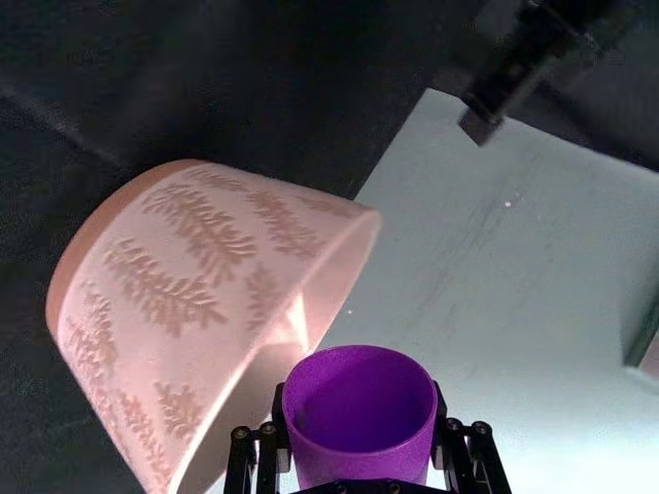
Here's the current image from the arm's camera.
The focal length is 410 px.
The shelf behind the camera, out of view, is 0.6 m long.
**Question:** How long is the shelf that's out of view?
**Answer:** The shelf is 0.6 m long.

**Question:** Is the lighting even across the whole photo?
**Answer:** No, the lower right is very bright while the upper left is dark.

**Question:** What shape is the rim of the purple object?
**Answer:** Round

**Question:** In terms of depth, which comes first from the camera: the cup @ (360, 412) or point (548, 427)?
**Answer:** When the cup @ (360, 412) and point (548, 427) are compared by distance to the camera, the closer is the cup @ (360, 412).

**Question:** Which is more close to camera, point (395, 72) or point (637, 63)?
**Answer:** From the camera's viewpoint, the closer of point (395, 72) and point (637, 63) is point (395, 72).

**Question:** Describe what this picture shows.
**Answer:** A black gripper holds a purple cup near a pale pink pot with a raised leaf pattern lying on its side, over a light board and a dark surface.

